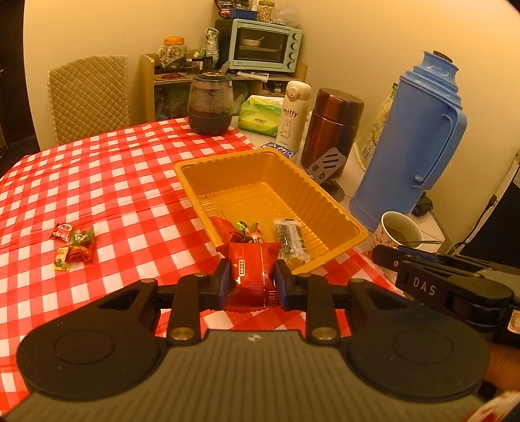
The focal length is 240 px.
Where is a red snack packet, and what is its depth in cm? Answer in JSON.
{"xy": [252, 261], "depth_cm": 13.8}
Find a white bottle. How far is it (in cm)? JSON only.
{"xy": [295, 106], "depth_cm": 55.4}
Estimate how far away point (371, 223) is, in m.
0.433
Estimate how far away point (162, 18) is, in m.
1.012
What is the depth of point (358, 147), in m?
0.719
